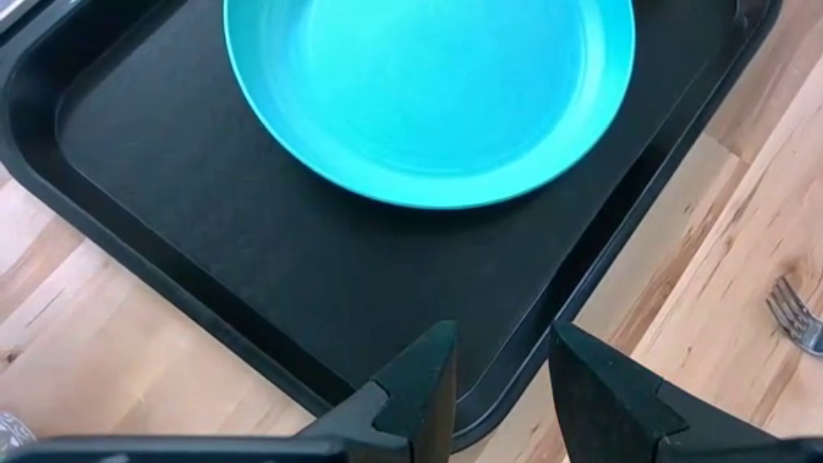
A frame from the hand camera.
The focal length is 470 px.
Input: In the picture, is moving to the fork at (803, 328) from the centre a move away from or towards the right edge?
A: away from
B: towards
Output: B
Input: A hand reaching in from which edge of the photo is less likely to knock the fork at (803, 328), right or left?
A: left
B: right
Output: A
